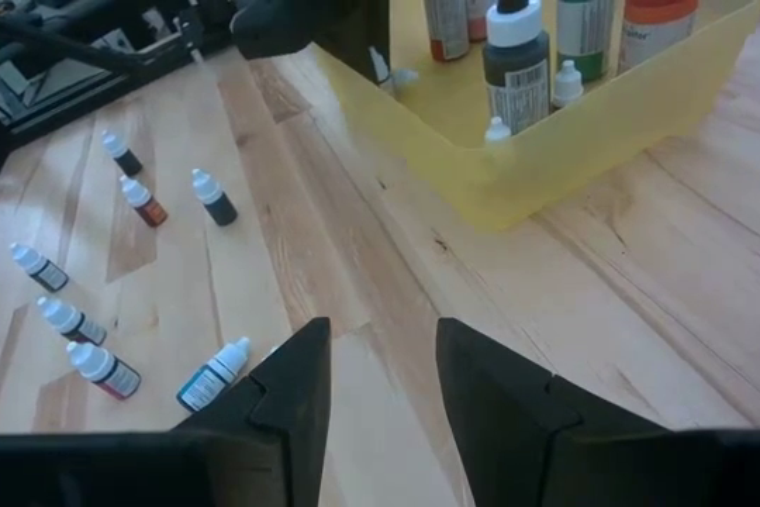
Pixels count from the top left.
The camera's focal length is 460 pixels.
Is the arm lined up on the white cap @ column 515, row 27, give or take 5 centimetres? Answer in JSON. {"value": false}
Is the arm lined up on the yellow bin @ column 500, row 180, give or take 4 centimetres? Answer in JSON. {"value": false}
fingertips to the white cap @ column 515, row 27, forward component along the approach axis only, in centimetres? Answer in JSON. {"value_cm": 16.9}
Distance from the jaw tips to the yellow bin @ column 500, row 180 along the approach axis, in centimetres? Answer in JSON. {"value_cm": 13.4}
